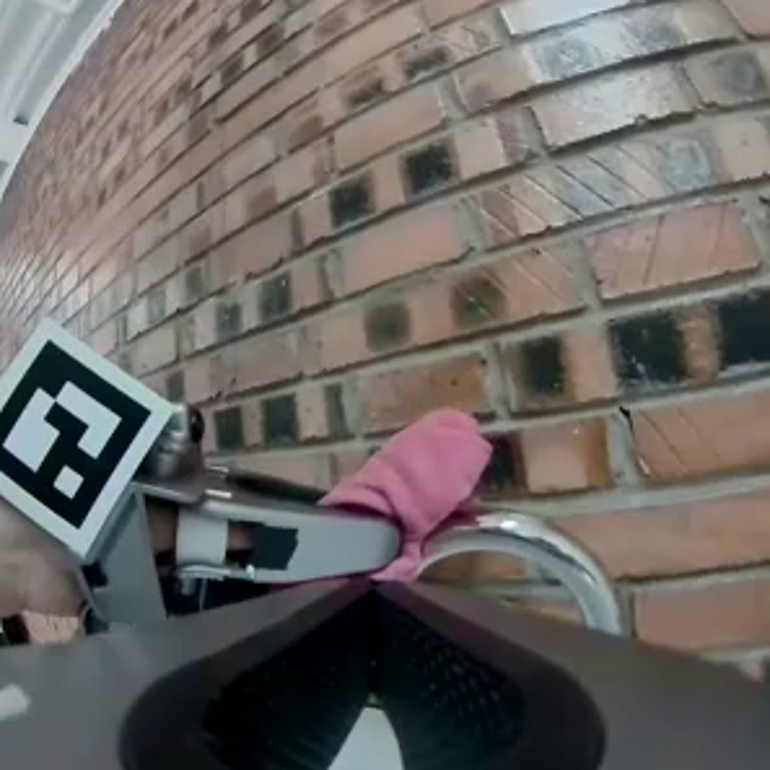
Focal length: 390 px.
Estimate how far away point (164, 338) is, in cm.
48.2
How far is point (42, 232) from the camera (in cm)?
86.4
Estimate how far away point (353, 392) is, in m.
0.331
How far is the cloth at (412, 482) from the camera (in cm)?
20.1
